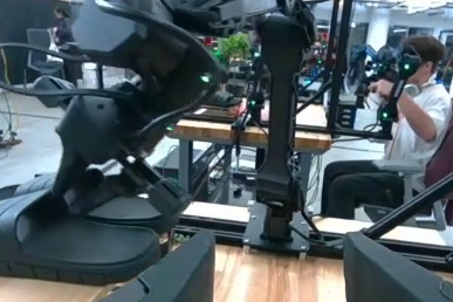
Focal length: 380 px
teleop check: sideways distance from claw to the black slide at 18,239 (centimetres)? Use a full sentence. The left-right offset of the black slide at 18,239 with respect to the end effector is 23.7 centimetres left.
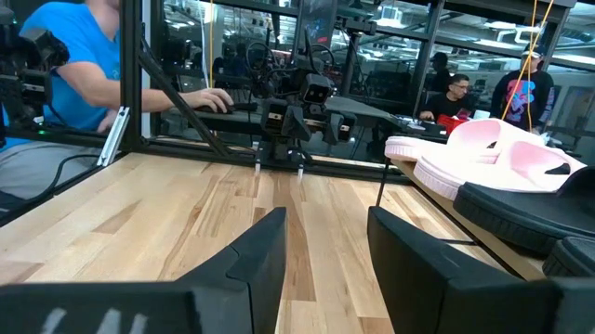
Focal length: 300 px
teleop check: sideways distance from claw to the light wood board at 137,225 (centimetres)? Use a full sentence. The left-right offset of the light wood board at 137,225 with respect to the end effector is 25.2 centimetres left.
